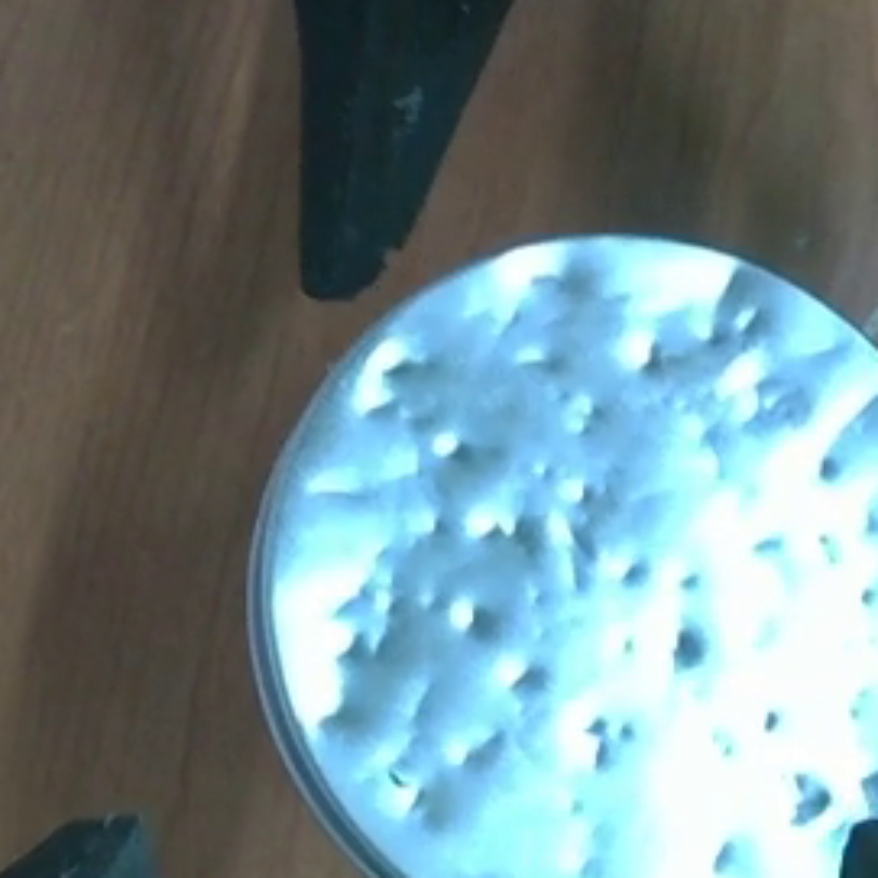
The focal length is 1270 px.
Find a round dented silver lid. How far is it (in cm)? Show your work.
Pixel: (623, 578)
Edges: (364, 867), (869, 346)
Apparent span = √((869 − 364)² + (867 − 346)²) = 726 px
Actual span ≈ 8.2 cm
Distance = focal length × actual span ÷ apparent span = 1270 × 8.2 ÷ 726 = 14.3 cm
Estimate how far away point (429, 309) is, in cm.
14.5
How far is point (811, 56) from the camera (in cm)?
23.7
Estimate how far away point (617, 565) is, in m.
0.14
